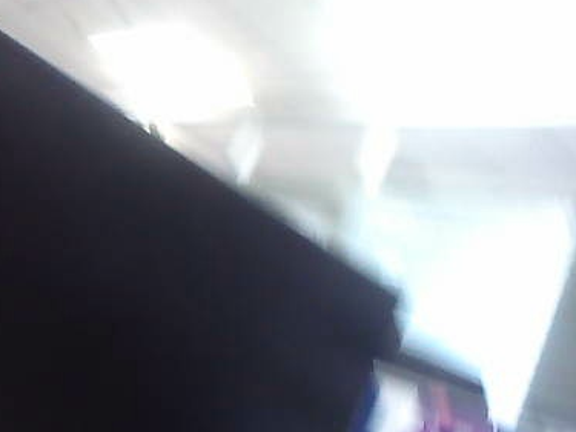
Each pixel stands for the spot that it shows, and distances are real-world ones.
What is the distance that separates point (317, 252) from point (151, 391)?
20.9 cm

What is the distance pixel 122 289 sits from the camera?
0.521 meters

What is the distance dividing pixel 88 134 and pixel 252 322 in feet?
0.753

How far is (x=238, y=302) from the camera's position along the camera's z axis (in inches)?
23.90

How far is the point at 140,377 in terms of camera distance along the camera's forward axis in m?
0.543

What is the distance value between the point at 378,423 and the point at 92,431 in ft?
1.730

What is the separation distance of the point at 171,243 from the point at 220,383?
142 millimetres

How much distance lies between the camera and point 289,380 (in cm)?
66.8

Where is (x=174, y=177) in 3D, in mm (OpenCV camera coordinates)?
(-88, -30, 541)

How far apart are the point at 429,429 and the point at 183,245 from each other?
0.508 meters

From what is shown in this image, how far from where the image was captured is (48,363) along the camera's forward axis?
48.6 centimetres

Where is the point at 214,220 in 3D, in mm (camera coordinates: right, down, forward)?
(-61, 4, 574)

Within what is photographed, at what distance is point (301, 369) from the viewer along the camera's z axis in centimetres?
67.9

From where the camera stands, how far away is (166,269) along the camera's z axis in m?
0.547

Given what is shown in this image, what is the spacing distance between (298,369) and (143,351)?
0.187 metres

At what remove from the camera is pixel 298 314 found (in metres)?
0.664

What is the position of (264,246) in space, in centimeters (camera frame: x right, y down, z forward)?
(-2.1, 2.7, 61.9)

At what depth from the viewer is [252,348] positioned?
62.8 centimetres
